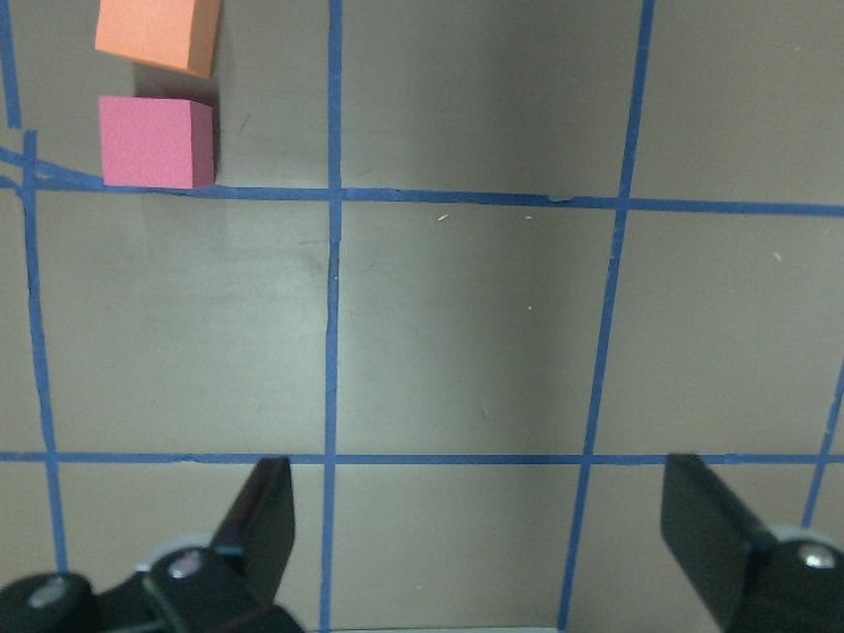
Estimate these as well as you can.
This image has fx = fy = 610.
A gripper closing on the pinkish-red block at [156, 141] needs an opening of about 3in.
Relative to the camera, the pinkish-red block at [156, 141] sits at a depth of 17in.
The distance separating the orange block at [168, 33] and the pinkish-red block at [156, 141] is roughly 3in.
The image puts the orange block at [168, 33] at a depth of 16in.
